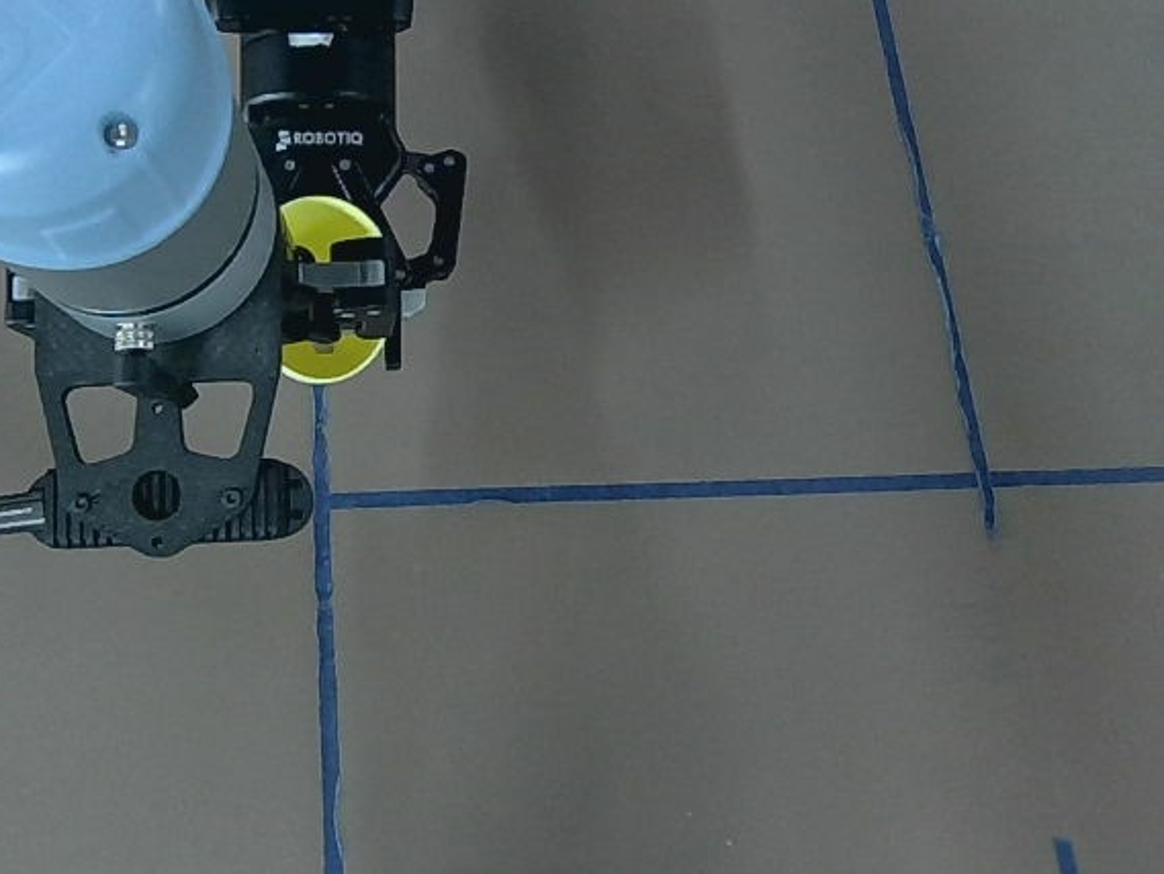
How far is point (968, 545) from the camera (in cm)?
84.3
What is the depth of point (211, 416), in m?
0.853
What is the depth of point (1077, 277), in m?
0.919
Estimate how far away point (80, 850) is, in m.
0.752
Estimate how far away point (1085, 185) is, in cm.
95.1
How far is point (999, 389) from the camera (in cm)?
88.4
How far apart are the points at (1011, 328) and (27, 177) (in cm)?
76.6
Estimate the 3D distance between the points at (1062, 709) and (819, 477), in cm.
18.4
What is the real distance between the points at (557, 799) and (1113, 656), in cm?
33.5
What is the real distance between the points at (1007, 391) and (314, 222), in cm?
47.8
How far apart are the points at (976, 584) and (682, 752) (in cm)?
20.7
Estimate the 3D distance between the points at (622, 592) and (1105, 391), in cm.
34.0
